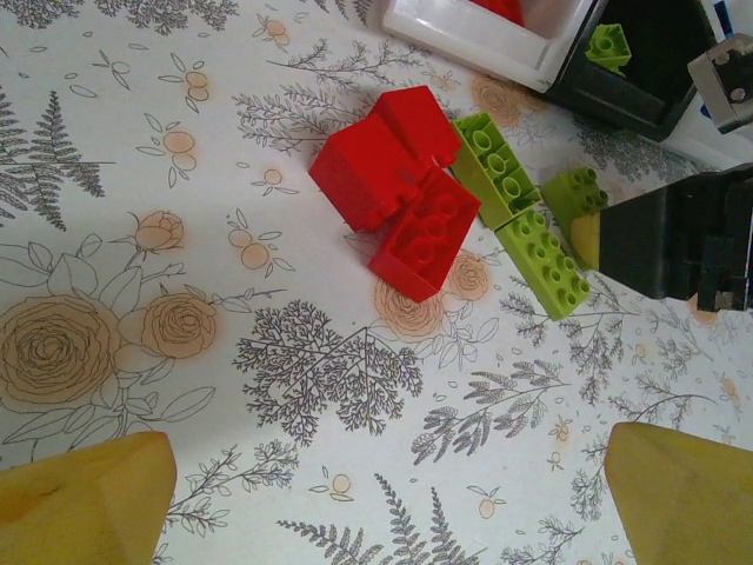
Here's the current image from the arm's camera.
To drag the floral table cover at x=190, y=293 away from the centre of the photo, which way should it be pulled, left or right?
Answer: Left.
In the camera image, which side of the green brick at x=547, y=270, right or left, is the one nearer the gripper?
Answer: Left.
